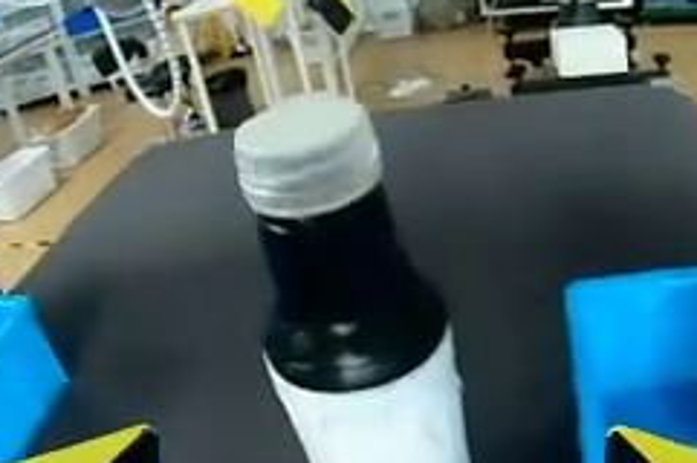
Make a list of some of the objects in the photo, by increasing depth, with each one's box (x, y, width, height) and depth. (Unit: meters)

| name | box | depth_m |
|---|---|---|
| white storage box | [40, 104, 64, 67] | 2.976 |
| white storage box | [364, 3, 52, 38] | 4.037 |

